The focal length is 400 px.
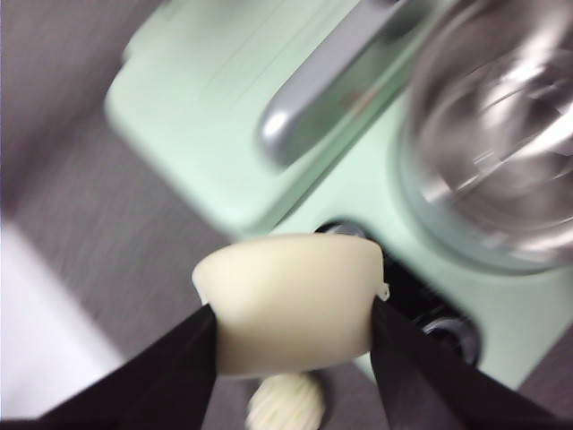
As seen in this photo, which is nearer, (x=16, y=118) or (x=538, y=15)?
(x=538, y=15)

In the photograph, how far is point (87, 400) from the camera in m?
0.07

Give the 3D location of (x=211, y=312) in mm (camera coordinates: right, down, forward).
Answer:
(-22, 27, 110)

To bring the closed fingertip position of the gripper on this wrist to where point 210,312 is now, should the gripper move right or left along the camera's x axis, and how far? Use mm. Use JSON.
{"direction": "left", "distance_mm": 23}

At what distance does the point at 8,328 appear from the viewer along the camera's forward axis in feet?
1.24

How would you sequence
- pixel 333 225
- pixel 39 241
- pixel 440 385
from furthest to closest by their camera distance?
pixel 39 241 > pixel 333 225 > pixel 440 385

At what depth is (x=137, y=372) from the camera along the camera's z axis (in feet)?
0.26

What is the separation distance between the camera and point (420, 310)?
262 mm

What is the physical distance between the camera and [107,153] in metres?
0.39

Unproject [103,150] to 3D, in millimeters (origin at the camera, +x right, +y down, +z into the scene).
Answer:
(-186, -62, 396)

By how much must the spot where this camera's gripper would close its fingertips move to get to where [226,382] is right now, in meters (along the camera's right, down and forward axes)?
(-0.056, 0.108, 0.209)

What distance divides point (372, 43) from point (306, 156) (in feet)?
0.25

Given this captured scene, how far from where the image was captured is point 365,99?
0.27m

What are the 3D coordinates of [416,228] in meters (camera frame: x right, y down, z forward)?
(0.081, 0.010, 0.267)

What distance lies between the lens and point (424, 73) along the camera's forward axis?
0.715 feet

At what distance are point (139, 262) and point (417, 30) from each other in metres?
0.29

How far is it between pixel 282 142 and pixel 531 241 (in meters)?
0.14

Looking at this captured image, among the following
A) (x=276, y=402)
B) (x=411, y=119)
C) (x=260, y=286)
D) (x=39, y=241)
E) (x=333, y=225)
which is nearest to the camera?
(x=260, y=286)

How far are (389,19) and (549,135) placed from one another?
0.362 ft

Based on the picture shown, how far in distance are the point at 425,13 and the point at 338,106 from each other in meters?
0.09

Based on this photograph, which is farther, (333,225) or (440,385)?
(333,225)

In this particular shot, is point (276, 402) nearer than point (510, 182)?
No

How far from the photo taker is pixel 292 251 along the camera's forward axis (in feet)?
0.37

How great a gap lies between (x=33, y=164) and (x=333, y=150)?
12.48 inches

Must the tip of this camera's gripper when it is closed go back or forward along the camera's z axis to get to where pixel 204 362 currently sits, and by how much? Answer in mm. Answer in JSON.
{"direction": "back", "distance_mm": 21}

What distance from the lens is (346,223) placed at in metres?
0.28

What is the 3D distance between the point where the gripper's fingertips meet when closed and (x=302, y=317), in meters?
0.02
